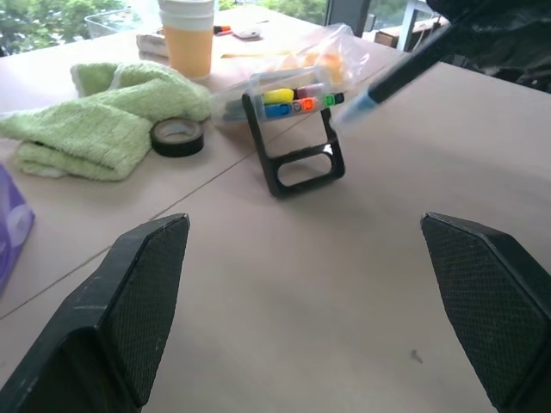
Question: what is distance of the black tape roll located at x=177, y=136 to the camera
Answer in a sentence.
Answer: The camera depth at the black tape roll located at x=177, y=136 is 33.2 cm.

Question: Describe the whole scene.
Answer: Two dark, textured gripper fingers reach over a pale tabletop with a seam running across it. On the table are a light green cloth, a roll of black tape, a black frame-like part, a clear container of colourful markers and some stacked cups. Windows with greenery outside are in the background, and a dark object with a light blue section reaches in from the upper right.

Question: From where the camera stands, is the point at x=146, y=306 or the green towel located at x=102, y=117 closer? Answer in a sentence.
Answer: From the camera's viewpoint, the closer of the point at x=146, y=306 and the green towel located at x=102, y=117 is the point at x=146, y=306.

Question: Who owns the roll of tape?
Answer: The photo can't show that.

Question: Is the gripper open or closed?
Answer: It's open.

